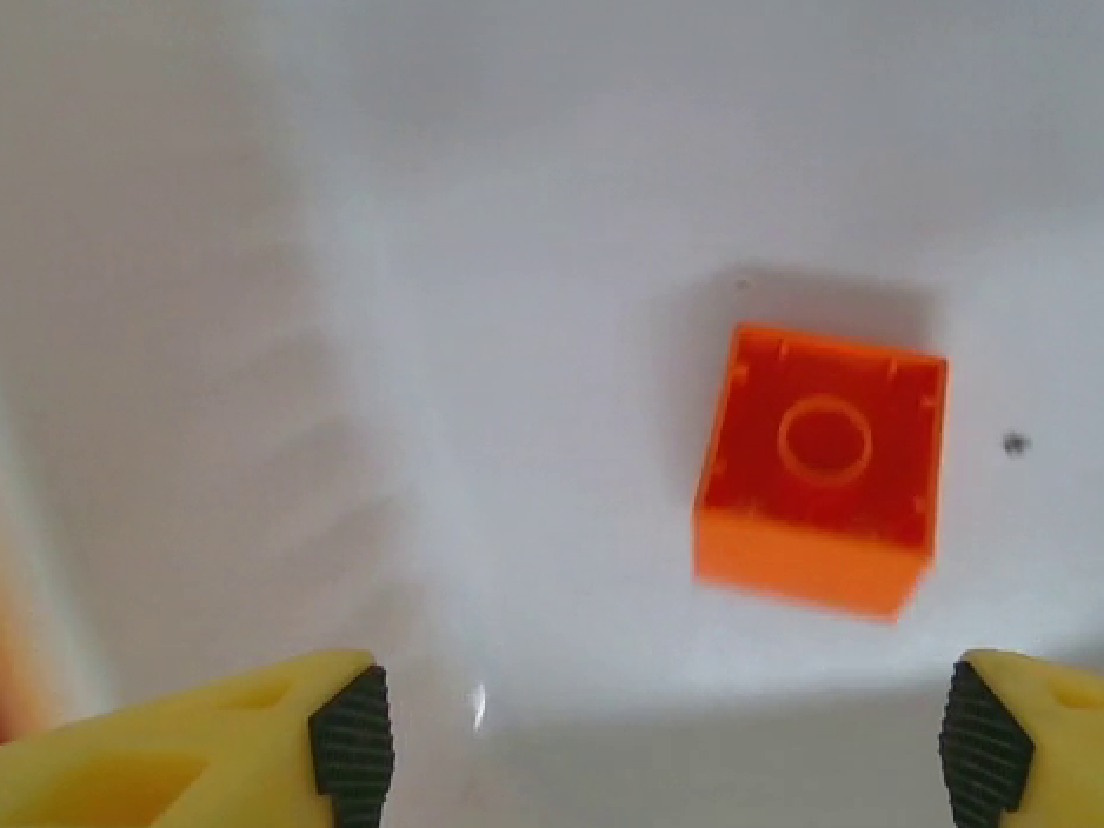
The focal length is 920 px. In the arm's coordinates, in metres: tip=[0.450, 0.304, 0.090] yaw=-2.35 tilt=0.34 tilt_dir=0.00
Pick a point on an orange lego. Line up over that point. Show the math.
Orange lego: at (822, 462)
Spot straight below the gripper: (728, 541)
Error right in the image ~ 0.012 m
Error up in the image ~ 0.011 m
Image right, in the arm's axes = (cos(yaw), sin(yaw)) = (cos(-2.35), sin(-2.35)) = (-0.703, -0.711)
Image up, in the arm's axes = (-sin(yaw), cos(yaw)) = (0.711, -0.703)
Move = error right * image right + error up * image up = 0.012 * (-0.703, -0.711) + 0.011 * (0.711, -0.703) = (-0.001, -0.016) m
New position = tip + move = (0.450, 0.304) + (-0.001, -0.016) = (0.449, 0.288) m
Length of the move = sqrt((-0.001)**2 + (-0.016)**2) = 0.016 m
Lined up before the move (within 0.02 m)? 0.016 < 0.02, so yes
